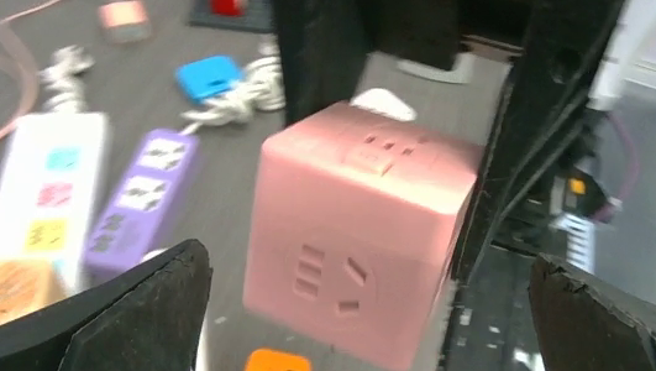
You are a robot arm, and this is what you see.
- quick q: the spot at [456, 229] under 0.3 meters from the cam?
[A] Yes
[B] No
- A
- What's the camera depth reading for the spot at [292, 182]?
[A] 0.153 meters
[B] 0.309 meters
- A
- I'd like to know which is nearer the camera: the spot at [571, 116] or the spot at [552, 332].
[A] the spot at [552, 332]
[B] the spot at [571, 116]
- A
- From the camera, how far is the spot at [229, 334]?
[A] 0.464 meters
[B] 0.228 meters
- A
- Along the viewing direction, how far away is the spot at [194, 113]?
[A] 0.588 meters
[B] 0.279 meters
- A
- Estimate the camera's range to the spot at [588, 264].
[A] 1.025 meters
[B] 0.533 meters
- B
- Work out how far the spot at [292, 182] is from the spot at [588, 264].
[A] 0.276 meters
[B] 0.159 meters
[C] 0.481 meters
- C
